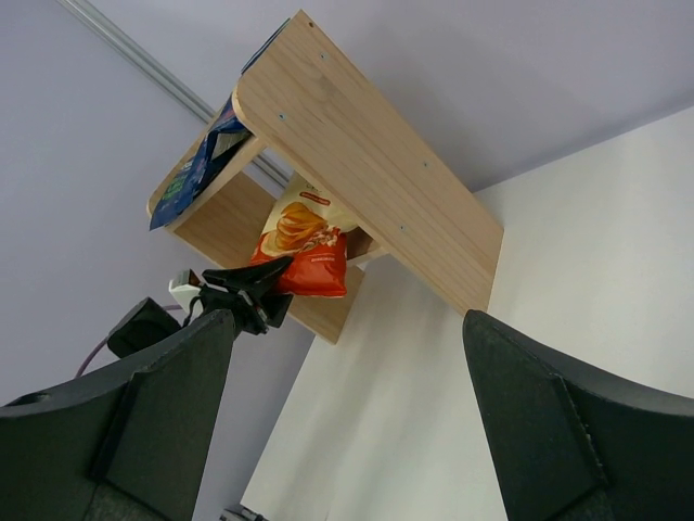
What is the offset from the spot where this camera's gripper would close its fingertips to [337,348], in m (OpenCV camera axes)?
(-0.028, 0.163, 0.777)

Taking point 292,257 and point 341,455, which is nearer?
point 292,257

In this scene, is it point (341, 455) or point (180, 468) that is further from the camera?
point (341, 455)

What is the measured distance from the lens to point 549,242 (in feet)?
2.14

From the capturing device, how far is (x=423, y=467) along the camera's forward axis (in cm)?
57.8

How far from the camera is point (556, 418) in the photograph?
83 mm

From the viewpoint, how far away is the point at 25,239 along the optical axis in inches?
29.73

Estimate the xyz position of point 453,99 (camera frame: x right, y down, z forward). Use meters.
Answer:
(0.181, -0.292, 0.746)

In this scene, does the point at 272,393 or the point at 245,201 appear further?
the point at 272,393

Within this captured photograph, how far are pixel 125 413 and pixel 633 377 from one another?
51.2cm

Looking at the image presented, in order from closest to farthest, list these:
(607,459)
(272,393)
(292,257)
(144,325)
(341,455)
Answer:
(607,459), (144,325), (292,257), (341,455), (272,393)

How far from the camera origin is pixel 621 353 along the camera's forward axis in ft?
1.55

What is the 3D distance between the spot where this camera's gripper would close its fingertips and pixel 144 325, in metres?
0.40

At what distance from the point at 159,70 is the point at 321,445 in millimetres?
866

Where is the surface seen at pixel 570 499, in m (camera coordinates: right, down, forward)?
(0.041, 0.043, 0.078)

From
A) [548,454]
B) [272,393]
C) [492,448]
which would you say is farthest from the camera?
[272,393]

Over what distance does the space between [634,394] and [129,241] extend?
3.069 ft

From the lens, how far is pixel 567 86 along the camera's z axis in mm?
659

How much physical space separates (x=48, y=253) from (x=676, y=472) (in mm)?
937

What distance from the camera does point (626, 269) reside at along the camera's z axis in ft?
1.73

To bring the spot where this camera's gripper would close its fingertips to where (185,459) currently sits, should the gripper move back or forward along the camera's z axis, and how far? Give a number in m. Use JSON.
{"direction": "back", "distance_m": 0.042}

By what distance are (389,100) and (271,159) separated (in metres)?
0.36

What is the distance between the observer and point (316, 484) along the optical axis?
716 mm

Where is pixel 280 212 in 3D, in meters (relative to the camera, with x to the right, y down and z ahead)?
(-0.108, -0.080, 0.647)

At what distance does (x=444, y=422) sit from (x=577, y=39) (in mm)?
579

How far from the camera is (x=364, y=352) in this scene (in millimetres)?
844

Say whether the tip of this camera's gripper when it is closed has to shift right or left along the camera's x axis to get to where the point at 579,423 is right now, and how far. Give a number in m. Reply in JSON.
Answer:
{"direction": "right", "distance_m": 0.042}
